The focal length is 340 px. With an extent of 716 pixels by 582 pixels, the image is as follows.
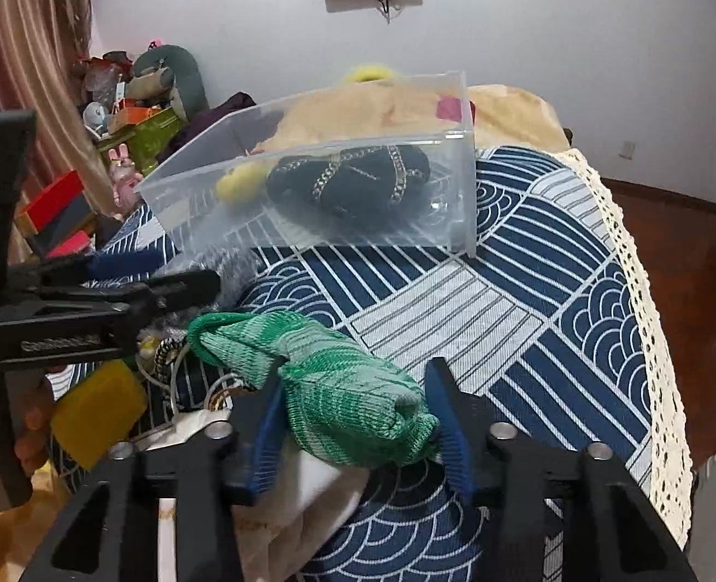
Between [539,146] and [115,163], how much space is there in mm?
1217

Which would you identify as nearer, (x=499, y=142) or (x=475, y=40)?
(x=499, y=142)

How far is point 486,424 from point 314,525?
0.065 metres

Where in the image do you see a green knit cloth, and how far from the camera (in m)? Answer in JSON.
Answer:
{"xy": [334, 386], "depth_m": 0.096}

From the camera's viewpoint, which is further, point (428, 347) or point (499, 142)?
point (499, 142)

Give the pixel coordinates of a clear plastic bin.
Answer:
(455,184)

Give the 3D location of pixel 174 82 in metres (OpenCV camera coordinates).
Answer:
(-0.925, -1.044, 1.275)

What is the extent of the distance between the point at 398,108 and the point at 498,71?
127.6 cm

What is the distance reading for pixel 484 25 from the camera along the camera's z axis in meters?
0.997

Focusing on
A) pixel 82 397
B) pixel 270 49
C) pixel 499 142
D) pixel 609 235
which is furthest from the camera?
pixel 270 49

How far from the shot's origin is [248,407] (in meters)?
0.087

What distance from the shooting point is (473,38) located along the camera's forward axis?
1.053 meters

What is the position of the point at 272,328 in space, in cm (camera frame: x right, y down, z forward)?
(-3.2, 1.4, 12.5)

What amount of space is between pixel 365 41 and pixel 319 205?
141.5 cm

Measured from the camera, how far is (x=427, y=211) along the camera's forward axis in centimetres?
17.5

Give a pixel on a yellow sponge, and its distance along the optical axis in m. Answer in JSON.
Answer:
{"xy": [97, 414], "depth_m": 0.129}

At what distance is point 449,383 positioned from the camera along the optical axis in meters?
0.098

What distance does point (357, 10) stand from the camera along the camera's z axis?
1066mm

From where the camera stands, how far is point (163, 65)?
1226 mm

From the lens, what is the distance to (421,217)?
0.179 meters
